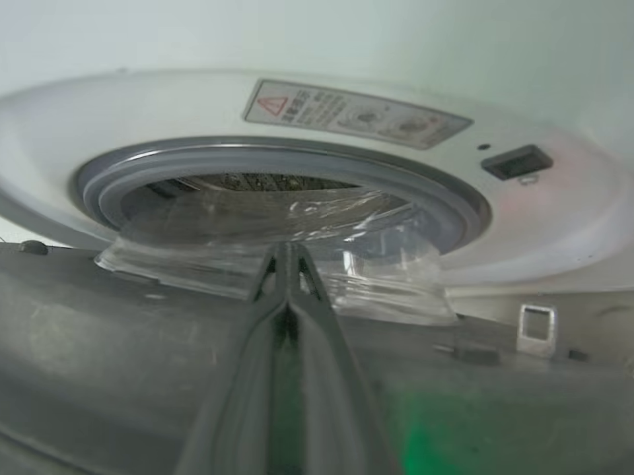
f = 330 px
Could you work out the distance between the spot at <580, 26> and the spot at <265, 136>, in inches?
4.7 in

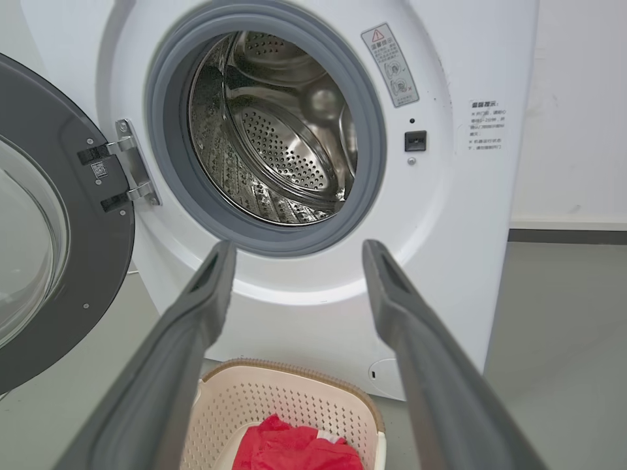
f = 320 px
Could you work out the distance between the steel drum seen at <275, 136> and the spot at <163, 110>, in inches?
15.6 in

